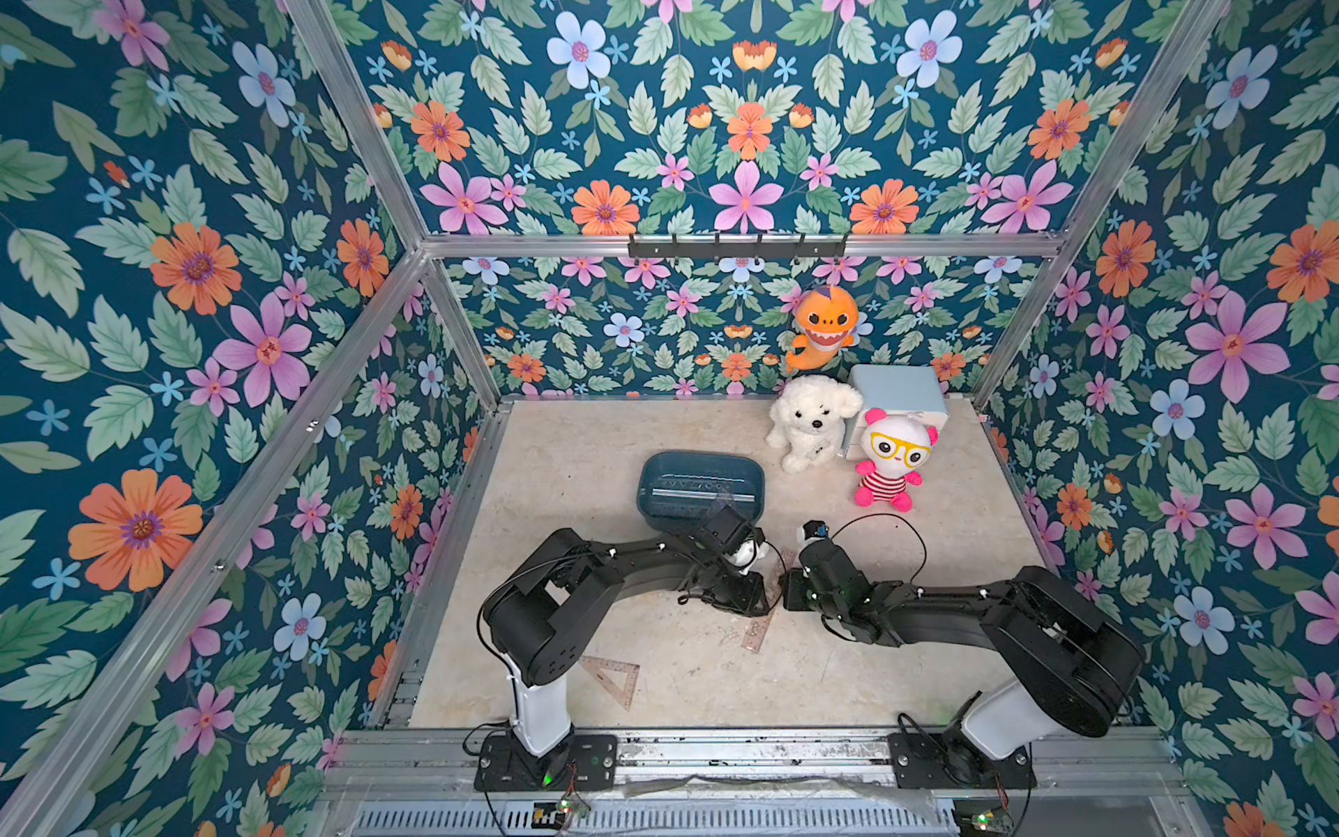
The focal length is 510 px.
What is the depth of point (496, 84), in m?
0.765
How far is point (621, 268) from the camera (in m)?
1.010
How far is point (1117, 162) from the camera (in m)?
0.822
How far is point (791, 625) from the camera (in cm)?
87.8
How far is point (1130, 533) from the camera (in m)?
0.840
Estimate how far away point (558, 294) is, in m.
1.053
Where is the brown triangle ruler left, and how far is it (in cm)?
(595, 666), 84.7 cm
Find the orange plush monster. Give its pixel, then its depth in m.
(828, 317), 0.986 m
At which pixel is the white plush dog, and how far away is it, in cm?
(809, 413), 96.7 cm
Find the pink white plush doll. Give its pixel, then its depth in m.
(897, 448), 0.943 m
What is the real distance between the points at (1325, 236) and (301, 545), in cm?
132.2
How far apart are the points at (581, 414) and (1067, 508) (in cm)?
103.8
